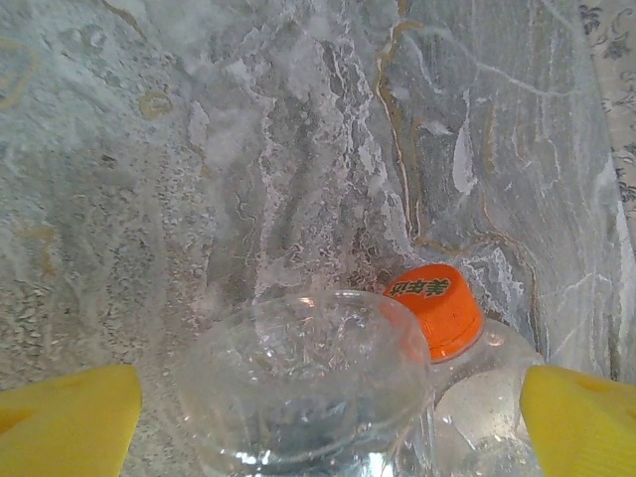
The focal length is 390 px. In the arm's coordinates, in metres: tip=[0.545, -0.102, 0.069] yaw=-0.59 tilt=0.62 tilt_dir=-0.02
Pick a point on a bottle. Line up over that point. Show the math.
Bottle: at (482, 358)
Where the gripper would land: (270, 337)
Gap right in the image ≈ 0.059 m
Gap up in the image ≈ -0.007 m
Image right, in the arm's axes = (cos(yaw), sin(yaw)) = (cos(-0.59), sin(-0.59)) = (0.831, -0.556)
Image up, in the arm's axes = (-sin(yaw), cos(yaw)) = (0.556, 0.831)
Move = gap right × image right + gap up × image up = 0.059 × (0.831, -0.556) + (-0.007) × (0.556, 0.831) = (0.045, -0.039) m
New position = tip + move = (0.545, -0.102) + (0.045, -0.039) = (0.590, -0.141) m
Length of the move = √(0.045² + (-0.039)²) = 0.060 m
Lined up to begin with (within 0.02 m)? 0.060 ≥ 0.02, so no
